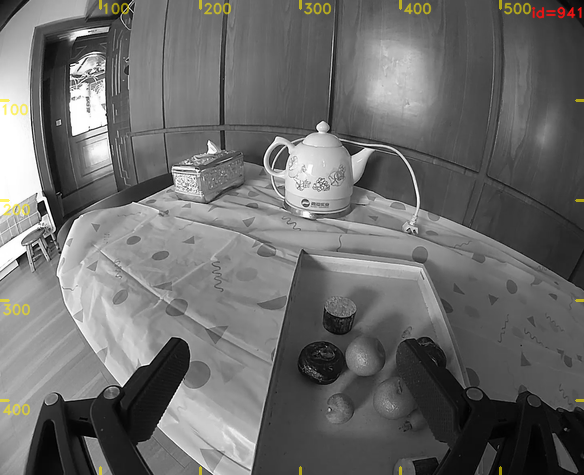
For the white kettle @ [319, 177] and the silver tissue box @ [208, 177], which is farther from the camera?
the silver tissue box
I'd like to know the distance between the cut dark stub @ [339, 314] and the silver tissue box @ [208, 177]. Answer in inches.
17.9 inches
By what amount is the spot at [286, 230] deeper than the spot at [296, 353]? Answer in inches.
8.5 inches
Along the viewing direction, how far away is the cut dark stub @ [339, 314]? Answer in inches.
9.4 inches
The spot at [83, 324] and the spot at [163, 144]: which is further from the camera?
the spot at [163, 144]
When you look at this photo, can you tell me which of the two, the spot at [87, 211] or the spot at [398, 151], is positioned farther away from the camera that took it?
the spot at [87, 211]
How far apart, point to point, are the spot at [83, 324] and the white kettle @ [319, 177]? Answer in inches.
18.6 inches
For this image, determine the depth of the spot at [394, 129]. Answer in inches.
19.4 inches
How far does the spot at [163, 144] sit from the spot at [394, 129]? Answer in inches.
36.0 inches
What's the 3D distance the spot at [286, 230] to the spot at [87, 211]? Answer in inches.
23.8 inches
